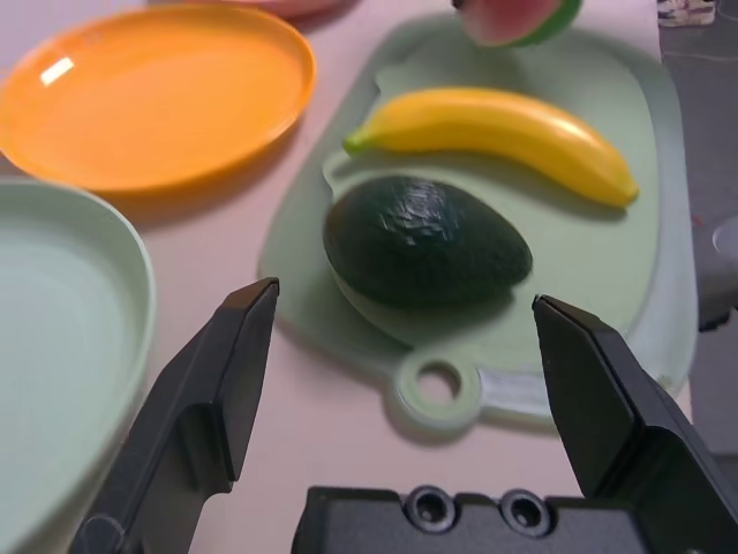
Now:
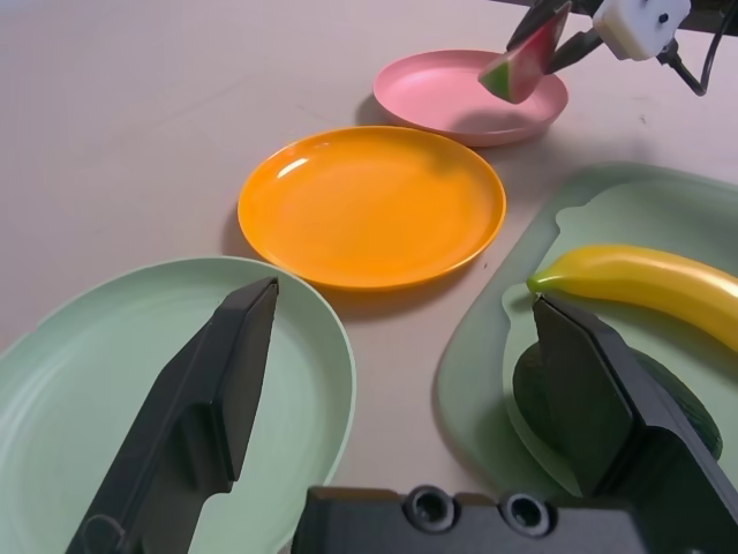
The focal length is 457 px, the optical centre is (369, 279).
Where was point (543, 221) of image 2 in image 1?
[363, 84]
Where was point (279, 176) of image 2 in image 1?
[45, 80]
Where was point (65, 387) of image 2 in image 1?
out of view
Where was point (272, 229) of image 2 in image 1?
[45, 142]
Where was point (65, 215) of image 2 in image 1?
out of view
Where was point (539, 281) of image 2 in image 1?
[356, 142]
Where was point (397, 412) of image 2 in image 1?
hidden
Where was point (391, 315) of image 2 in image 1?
[204, 211]
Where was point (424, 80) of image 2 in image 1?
out of view
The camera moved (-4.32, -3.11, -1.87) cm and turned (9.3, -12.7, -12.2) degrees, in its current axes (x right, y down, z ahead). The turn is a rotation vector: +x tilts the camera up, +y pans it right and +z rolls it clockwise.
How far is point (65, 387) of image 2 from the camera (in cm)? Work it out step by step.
Same point in image 1: out of view, so can't triangulate
Estimated depth ≈ 25.1 cm
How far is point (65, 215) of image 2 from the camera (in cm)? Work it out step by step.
Same point in image 1: out of view, so can't triangulate
Estimated depth ≈ 38.5 cm
